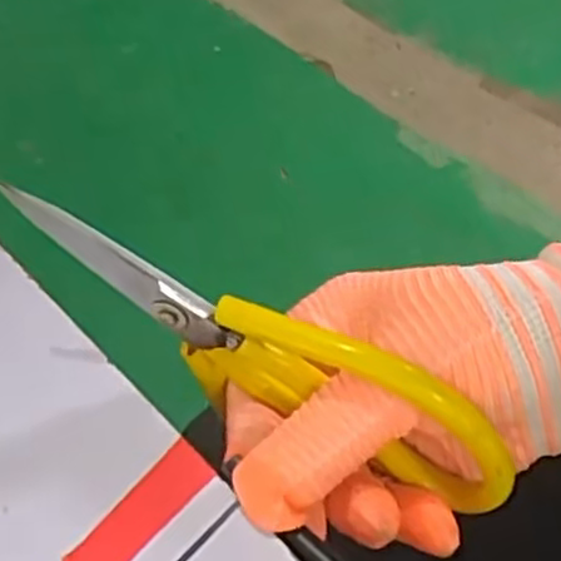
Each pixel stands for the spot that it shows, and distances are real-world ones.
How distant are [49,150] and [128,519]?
1018 millimetres

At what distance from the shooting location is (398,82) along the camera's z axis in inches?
50.13

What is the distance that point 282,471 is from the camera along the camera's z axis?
9.63 inches

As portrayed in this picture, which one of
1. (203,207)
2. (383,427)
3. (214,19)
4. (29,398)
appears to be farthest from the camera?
(214,19)

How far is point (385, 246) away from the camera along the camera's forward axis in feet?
3.747

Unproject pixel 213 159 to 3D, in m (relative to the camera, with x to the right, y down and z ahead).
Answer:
(-0.095, -0.172, 1.212)

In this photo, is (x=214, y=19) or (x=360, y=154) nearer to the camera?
(x=360, y=154)

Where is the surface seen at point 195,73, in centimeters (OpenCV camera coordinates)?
(-12.9, -31.6, 128.6)

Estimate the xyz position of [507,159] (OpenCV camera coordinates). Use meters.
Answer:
(0.313, -0.167, 1.173)

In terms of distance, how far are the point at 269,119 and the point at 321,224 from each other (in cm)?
19.0

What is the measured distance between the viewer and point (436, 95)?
125.9cm

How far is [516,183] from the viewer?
1147mm

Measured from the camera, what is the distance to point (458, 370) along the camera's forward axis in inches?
9.46

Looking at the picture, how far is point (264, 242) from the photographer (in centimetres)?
115.8

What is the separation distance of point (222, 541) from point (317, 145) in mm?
996

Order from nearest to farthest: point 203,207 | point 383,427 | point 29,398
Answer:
1. point 383,427
2. point 29,398
3. point 203,207

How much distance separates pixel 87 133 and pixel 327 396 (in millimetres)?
1045

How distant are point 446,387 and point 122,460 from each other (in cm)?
9.8

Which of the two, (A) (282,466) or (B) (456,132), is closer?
(A) (282,466)

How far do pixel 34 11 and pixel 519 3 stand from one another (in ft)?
2.564

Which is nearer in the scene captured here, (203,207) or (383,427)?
(383,427)

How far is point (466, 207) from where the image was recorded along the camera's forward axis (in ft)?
3.759

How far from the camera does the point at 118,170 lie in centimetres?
119.7
